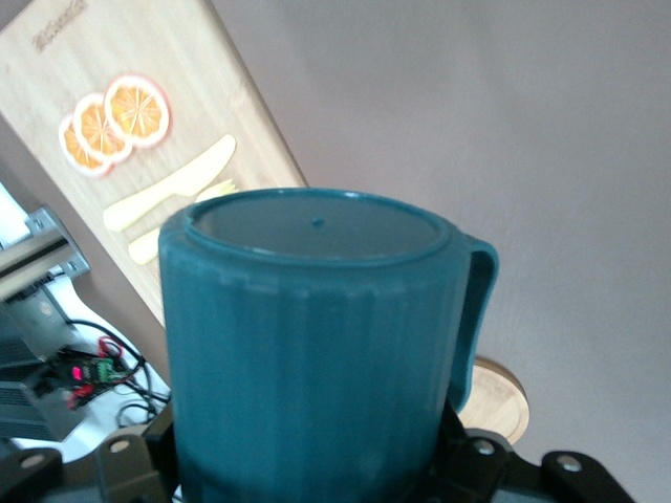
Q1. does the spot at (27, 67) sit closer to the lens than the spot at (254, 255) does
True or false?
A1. False.

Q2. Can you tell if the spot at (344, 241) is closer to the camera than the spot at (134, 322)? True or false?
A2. True.

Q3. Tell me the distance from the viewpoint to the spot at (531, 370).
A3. 404 millimeters.

